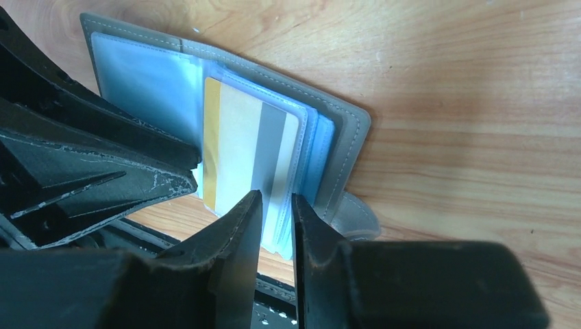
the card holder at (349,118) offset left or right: 3.2 centimeters right
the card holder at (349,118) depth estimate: 12.2 centimeters
